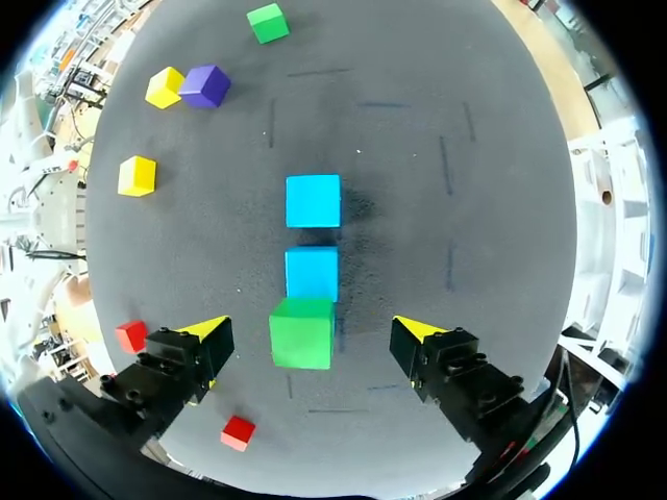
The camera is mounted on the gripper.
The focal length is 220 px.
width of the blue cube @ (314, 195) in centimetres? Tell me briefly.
Just about 3.0 cm.
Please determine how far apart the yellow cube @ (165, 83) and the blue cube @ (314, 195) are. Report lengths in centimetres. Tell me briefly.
Roughly 19.1 cm in a straight line.
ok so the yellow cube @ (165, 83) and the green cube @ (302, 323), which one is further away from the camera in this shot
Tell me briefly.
the yellow cube
